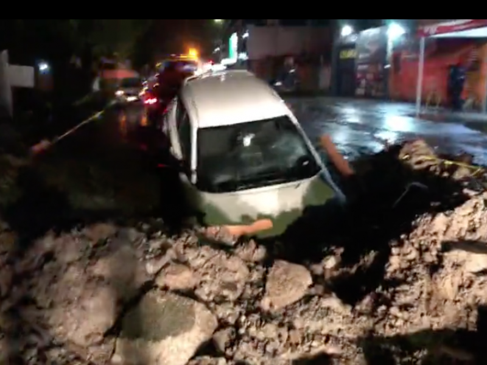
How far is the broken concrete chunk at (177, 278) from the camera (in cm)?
538.3
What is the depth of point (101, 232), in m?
5.994
